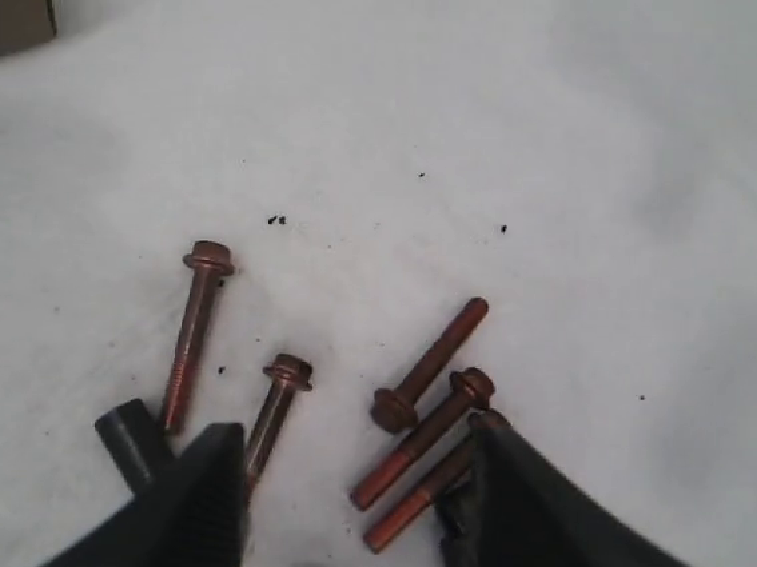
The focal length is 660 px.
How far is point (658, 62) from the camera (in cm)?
38.2
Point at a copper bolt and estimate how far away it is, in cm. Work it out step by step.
Pixel: (208, 260)
Opposite edges: (186, 416), (211, 241)
Span in pixels = √((211 - 186)² + (416 - 241)²) = 177 px
True span ≈ 6.7 cm
Depth = focal length × true span / span in pixels = 660 × 6.7 / 177 = 25.0 cm
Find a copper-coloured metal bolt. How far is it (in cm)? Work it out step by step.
Pixel: (473, 386)
Opposite edges: (355, 487), (486, 376)
Span in pixels = √((486 - 355)² + (487 - 376)²) = 172 px
True span ≈ 7.0 cm
Depth = focal length × true span / span in pixels = 660 × 7.0 / 172 = 26.9 cm
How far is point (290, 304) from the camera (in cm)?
27.4
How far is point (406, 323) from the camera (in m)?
0.29
